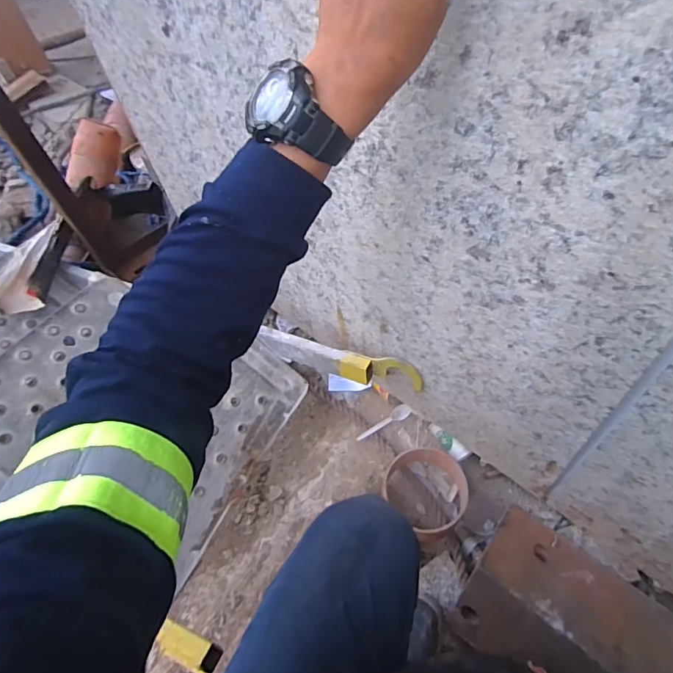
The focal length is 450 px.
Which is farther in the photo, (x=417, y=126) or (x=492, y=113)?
(x=417, y=126)

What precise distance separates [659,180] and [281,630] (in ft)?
1.64

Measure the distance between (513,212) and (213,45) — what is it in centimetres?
44.3

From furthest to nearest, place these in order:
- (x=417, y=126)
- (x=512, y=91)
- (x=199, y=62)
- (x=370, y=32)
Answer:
(x=199, y=62) > (x=417, y=126) > (x=512, y=91) > (x=370, y=32)

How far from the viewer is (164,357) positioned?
0.29 m

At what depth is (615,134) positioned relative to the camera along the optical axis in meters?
0.29

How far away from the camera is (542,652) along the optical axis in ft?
2.09

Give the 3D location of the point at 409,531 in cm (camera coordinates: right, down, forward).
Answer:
(8.0, 19.8, 47.1)

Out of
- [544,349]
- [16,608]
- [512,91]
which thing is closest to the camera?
[16,608]

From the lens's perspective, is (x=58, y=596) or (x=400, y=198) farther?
(x=400, y=198)

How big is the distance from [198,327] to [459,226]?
0.30 m

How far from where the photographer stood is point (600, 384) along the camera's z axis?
0.48 meters

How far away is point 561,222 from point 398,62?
207 mm

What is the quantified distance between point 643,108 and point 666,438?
1.204 ft

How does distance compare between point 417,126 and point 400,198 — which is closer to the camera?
point 417,126

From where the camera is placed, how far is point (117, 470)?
0.25 metres

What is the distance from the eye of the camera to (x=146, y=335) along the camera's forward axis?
0.987 ft

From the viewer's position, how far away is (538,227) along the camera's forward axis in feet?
1.29

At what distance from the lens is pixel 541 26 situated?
0.28 metres

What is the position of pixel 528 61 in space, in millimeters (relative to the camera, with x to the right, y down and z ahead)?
(144, -206, 300)

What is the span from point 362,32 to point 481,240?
0.26 meters

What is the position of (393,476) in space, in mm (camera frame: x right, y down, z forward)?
(128, 285, 943)

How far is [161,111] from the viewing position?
2.657ft
